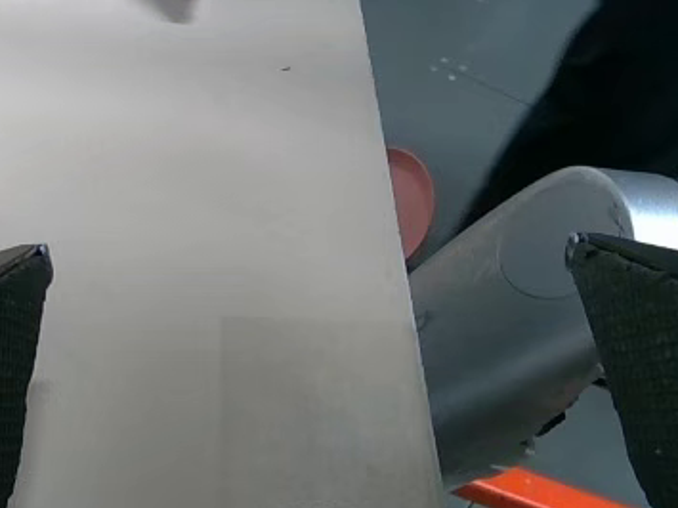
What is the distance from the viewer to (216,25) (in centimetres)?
18.7

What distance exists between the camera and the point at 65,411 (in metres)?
0.11

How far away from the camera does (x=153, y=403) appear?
11.5cm

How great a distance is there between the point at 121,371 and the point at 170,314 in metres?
0.01

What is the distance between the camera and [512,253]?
34.5cm

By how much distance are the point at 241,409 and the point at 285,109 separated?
0.249 feet

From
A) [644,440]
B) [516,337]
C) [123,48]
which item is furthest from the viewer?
[516,337]

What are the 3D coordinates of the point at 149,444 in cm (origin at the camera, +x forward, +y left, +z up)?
(11.1, 2.8, -2.9)

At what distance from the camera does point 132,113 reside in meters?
0.16

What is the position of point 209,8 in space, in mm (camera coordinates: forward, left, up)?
(192, 34, 64)

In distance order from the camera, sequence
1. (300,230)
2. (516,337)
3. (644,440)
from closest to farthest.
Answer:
(644,440) → (300,230) → (516,337)

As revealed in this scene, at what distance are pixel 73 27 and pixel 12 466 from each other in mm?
130

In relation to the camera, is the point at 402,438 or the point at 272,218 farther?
the point at 272,218

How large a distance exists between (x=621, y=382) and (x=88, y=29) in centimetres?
14.7

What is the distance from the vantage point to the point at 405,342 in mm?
130

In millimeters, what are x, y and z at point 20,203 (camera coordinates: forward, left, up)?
(139, 62, 10)

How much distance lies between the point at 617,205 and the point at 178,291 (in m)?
0.22

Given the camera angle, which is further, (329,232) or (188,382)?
(329,232)

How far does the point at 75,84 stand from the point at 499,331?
239 mm

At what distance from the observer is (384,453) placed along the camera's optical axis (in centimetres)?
11.6

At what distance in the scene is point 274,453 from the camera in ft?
0.37

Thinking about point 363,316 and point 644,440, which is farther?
point 363,316

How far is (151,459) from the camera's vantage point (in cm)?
10.9
